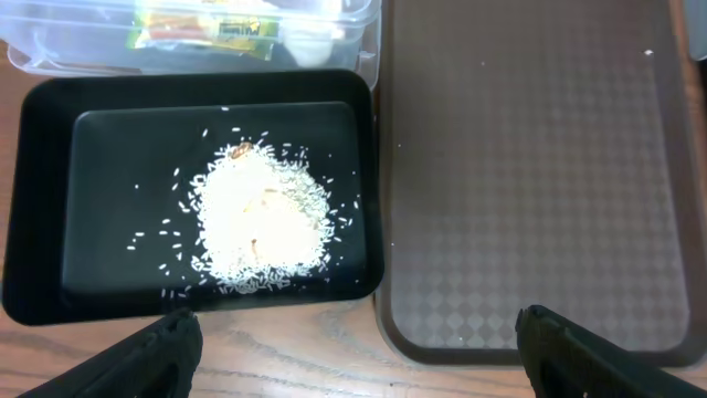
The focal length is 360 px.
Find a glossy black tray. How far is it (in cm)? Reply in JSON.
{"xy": [44, 199], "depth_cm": 27.9}
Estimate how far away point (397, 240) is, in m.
0.313
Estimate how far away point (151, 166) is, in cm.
30.9
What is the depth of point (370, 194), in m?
0.305
